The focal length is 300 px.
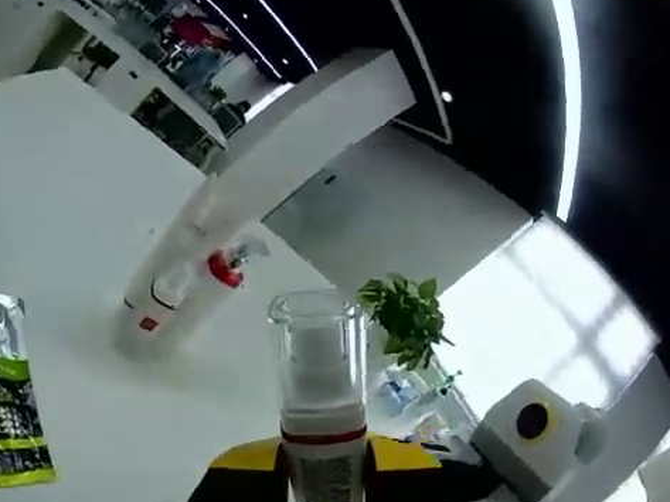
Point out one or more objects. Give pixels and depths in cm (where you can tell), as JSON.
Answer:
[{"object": "clear-capped bottle", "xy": [319, 412]}, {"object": "potted plant", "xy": [408, 320], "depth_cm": 97.3}, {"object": "white table", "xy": [51, 215]}]

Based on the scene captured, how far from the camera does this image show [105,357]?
205 mm

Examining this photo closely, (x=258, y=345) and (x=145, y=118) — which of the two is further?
(x=145, y=118)

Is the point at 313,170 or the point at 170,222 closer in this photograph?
the point at 170,222

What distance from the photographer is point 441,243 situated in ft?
9.045

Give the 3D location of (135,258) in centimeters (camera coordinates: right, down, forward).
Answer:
(-27.6, -0.1, 34.9)

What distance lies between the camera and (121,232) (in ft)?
1.162

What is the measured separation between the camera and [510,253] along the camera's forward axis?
2.426 meters

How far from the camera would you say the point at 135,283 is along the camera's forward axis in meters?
0.248

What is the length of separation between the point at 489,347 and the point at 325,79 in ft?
9.570

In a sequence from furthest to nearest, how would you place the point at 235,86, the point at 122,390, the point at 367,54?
1. the point at 235,86
2. the point at 367,54
3. the point at 122,390

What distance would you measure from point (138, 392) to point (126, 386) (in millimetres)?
13

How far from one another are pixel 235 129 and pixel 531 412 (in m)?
3.787

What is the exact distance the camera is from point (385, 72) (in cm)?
266.8

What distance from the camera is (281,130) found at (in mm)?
2651

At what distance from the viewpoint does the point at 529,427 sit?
12.7 centimetres

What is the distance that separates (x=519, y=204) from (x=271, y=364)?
2.991 meters

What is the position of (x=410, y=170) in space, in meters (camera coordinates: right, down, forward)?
(0.873, -0.963, 3.351)
